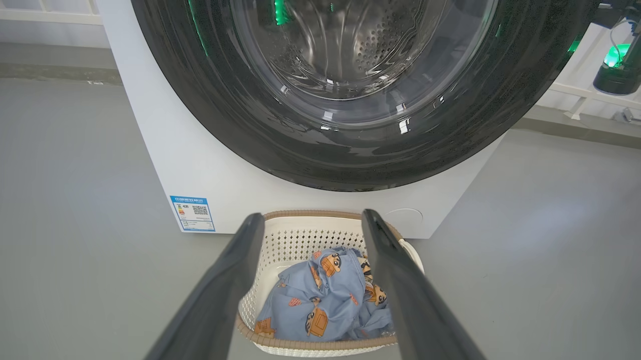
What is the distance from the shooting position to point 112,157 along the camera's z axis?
0.663 metres

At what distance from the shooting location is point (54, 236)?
0.475m

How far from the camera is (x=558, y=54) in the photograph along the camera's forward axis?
0.865ft

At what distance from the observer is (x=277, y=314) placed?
39.9 cm

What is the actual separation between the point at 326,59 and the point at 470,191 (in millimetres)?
675

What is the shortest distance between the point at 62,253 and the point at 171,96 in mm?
420

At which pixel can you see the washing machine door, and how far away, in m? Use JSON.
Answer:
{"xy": [350, 165], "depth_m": 0.369}

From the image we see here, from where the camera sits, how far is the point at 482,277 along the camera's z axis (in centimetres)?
54.1

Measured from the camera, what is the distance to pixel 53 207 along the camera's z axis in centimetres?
52.2

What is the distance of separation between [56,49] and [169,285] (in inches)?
48.82

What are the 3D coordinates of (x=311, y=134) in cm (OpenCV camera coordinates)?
(-1.1, -5.8, 34.7)

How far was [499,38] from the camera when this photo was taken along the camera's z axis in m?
0.272

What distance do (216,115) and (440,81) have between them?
0.985 ft

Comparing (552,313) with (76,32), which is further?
(76,32)

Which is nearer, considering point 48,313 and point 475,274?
point 48,313

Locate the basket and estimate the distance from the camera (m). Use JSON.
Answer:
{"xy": [300, 235], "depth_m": 0.474}

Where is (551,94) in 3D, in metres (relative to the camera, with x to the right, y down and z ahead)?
(1.211, -0.427, 1.235)

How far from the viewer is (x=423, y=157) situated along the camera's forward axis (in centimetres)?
36.1

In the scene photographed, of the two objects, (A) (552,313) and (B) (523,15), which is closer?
(B) (523,15)
